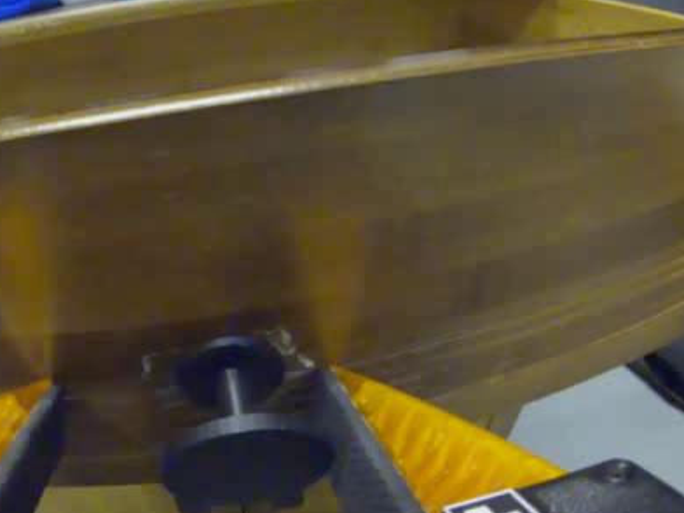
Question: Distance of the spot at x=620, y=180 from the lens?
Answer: ~159 millimetres

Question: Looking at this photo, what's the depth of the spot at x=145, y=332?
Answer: ~137 millimetres

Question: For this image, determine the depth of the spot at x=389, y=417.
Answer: ~135 millimetres

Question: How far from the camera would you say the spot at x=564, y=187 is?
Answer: ~152 millimetres

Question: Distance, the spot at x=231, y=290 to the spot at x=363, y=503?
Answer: ~68 millimetres

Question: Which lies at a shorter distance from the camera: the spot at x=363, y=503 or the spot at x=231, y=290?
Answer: The spot at x=363, y=503

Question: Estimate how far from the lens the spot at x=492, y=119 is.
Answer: ~131 millimetres

